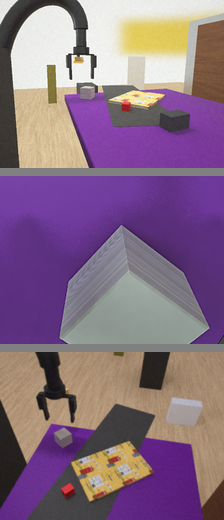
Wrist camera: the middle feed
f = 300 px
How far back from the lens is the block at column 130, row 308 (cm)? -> 13.1 centimeters.
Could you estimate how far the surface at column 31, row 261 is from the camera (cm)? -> 17.3 centimeters.
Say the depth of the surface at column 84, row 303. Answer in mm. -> 139 millimeters.
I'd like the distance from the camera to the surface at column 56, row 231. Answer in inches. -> 6.4 inches.
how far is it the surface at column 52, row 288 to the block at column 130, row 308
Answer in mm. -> 68 millimeters.
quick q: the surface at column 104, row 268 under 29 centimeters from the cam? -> Yes.
